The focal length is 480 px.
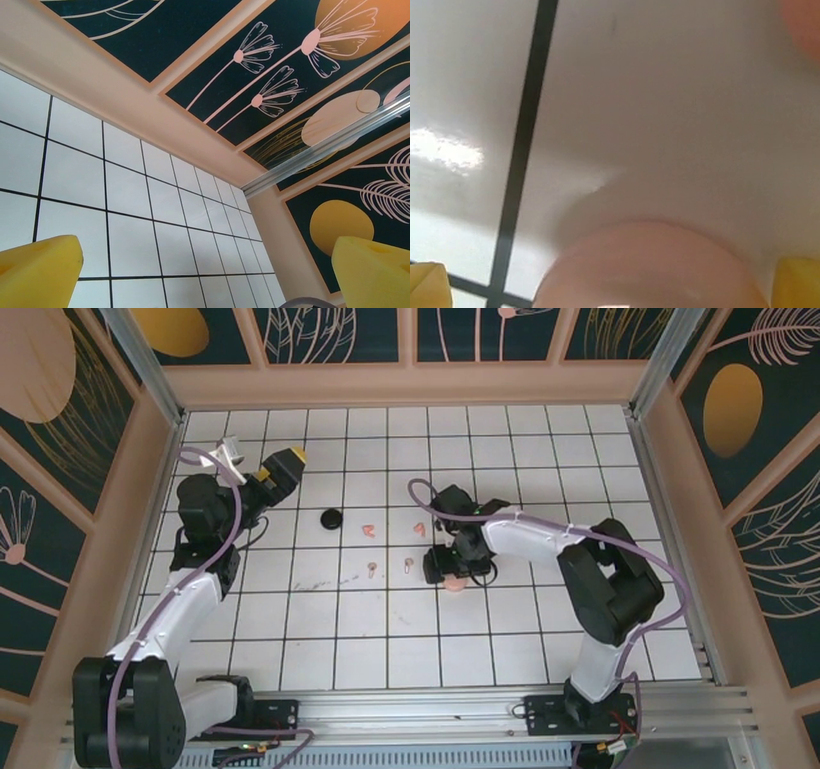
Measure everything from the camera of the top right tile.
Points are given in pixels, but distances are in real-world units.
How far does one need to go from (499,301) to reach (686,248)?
50mm

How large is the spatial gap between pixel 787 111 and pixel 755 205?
0.80 inches

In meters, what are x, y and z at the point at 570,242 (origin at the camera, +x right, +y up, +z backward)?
(-0.010, -0.019, -0.108)

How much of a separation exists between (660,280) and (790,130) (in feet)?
0.123

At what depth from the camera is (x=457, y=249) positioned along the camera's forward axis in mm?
114

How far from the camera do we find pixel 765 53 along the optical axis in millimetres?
85

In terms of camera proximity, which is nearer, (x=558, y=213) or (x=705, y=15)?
(x=705, y=15)

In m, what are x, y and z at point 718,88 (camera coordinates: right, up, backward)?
(0.019, 0.012, -0.089)

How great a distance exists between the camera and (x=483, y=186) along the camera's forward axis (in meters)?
0.106

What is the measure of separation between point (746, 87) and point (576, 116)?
0.034 m

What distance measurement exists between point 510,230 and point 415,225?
0.024 meters

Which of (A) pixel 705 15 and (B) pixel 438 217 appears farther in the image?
(B) pixel 438 217

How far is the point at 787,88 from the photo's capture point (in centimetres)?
8.7

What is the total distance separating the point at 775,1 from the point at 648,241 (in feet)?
0.169

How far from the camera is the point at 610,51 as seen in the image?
0.293ft

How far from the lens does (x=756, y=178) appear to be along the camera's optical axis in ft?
0.311

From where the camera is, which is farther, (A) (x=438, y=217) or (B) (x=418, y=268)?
(A) (x=438, y=217)

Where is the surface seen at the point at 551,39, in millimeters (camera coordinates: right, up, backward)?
(-12, 22, -90)

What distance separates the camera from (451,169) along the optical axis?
0.105m

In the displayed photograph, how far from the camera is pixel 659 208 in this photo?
0.101 metres

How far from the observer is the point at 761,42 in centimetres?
8.5
